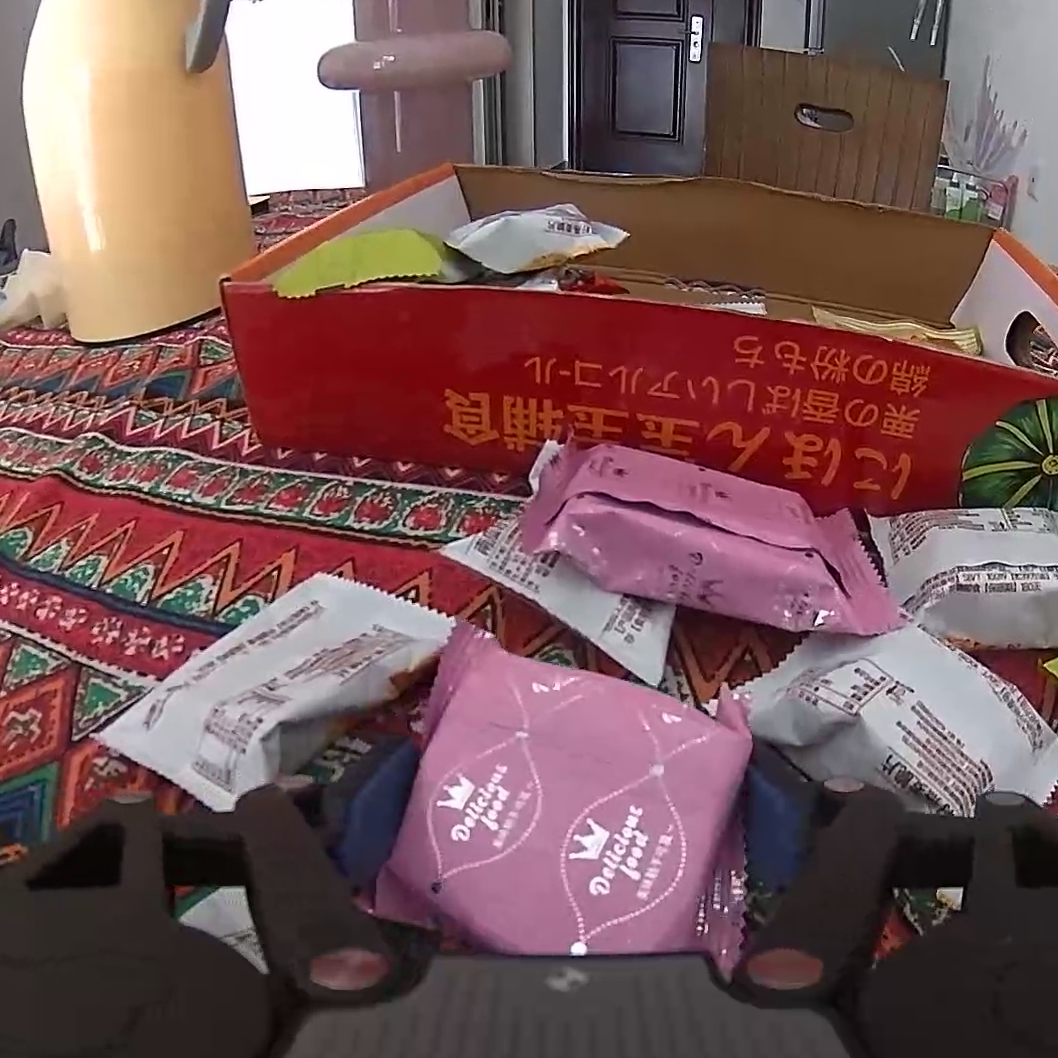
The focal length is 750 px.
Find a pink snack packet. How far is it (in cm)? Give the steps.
Pixel: (648, 524)
Opposite edges: (535, 496), (888, 591)
Span in the image = sqrt((888 - 535)^2 + (591 - 496)^2) = 366 px
Actual span ≈ 9.1 cm
Depth = focal length * actual span / span in the image = 750 * 9.1 / 366 = 18.6 cm
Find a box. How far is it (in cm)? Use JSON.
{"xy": [404, 375], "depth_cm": 23.6}
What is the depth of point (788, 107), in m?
0.980
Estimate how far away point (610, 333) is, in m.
0.208
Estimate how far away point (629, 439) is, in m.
0.232
